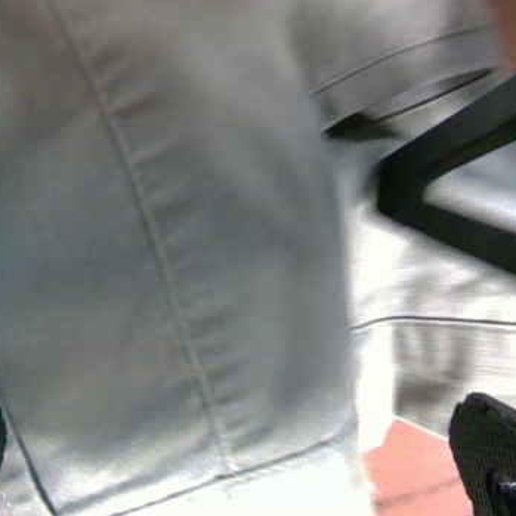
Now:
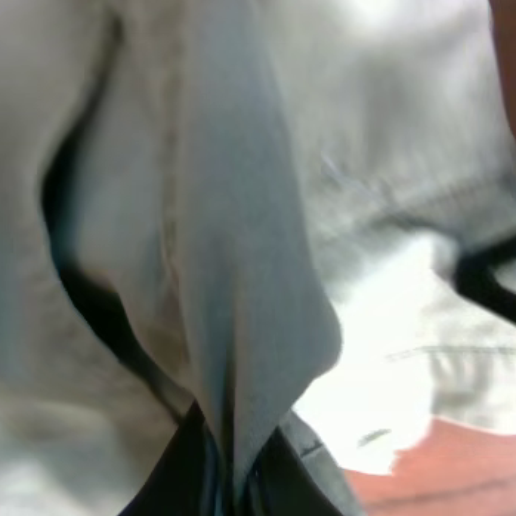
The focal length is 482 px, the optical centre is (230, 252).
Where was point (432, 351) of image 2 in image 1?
[397, 323]
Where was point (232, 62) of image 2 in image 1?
out of view
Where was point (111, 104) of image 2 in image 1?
out of view
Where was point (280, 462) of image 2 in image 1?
on the gripper
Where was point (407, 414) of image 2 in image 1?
[361, 412]
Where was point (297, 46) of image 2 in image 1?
out of view
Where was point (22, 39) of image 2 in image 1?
out of view
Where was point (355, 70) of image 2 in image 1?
out of view
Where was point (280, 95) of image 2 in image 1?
out of view
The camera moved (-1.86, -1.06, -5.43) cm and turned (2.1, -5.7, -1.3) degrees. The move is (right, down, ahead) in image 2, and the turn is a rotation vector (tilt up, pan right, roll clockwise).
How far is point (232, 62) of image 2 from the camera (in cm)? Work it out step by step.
Same point in image 1: out of view, so can't triangulate
Depth by eye ~ 15.6 cm
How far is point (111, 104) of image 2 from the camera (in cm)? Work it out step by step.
Same point in image 1: out of view, so can't triangulate
Depth by eye ~ 16.5 cm
